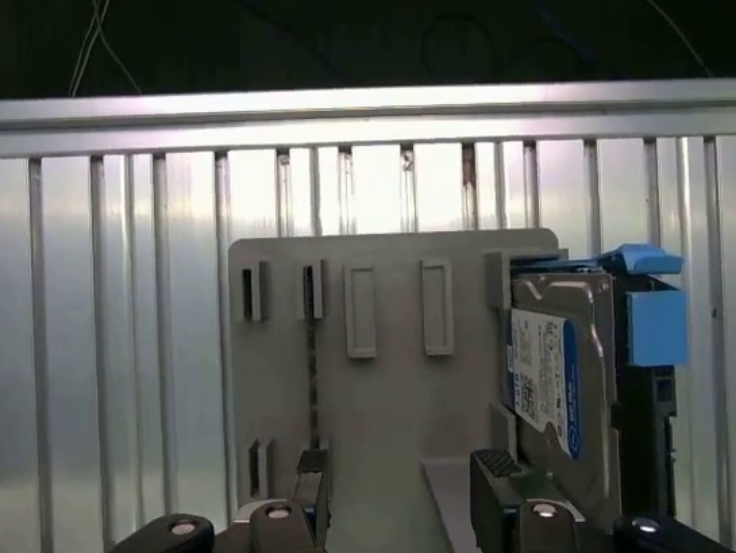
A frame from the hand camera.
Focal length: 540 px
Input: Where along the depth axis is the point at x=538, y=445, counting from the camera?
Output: 0.272 m
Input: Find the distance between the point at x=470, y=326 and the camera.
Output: 0.336 m
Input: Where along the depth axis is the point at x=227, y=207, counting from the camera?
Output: 0.345 m
